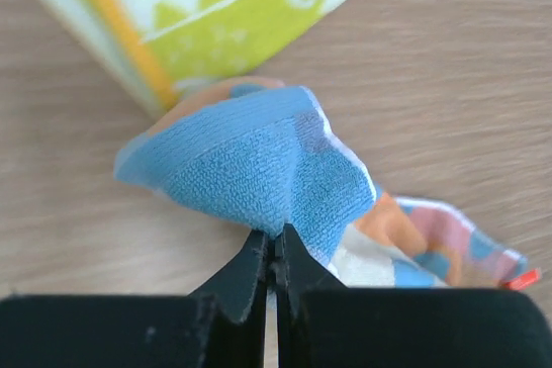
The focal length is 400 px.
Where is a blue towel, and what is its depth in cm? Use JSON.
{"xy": [259, 161], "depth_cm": 15.6}
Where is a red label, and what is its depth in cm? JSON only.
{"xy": [527, 279], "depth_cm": 43.7}
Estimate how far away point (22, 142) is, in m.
0.238
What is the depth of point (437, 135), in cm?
36.9
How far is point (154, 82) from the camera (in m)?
0.256
